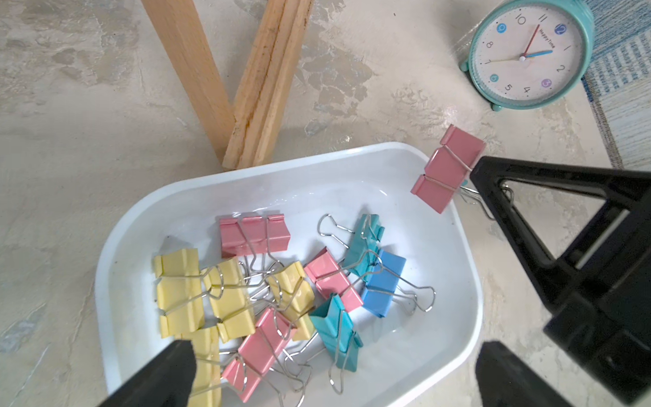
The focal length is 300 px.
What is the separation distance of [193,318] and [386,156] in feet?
0.587

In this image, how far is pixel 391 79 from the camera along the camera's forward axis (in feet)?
1.092

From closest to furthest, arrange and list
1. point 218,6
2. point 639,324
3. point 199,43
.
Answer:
point 639,324, point 199,43, point 218,6

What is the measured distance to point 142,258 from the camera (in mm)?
210

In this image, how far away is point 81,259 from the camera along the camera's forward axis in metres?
0.205

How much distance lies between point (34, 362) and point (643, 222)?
311 mm

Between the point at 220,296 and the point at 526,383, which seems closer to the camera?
the point at 526,383

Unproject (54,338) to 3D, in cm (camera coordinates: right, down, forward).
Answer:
(-16.3, 7.5, 19.3)

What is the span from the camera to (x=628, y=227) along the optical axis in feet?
0.363

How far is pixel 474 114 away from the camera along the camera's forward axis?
37.2cm

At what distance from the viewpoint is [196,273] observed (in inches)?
8.53

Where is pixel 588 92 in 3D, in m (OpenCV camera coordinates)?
(0.499, -0.197, 0.532)

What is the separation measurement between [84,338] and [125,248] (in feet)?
0.240

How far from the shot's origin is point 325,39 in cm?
31.0

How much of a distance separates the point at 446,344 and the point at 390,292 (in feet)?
0.178

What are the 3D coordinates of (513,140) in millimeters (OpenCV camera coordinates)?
(256, -81, 391)

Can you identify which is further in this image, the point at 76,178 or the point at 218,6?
the point at 218,6

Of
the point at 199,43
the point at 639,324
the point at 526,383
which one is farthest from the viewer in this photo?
the point at 199,43

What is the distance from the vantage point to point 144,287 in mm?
209

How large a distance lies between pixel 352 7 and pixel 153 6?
0.874 feet

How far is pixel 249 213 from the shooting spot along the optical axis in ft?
0.809

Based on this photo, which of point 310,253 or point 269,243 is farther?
point 310,253

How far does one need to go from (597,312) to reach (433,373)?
122 mm
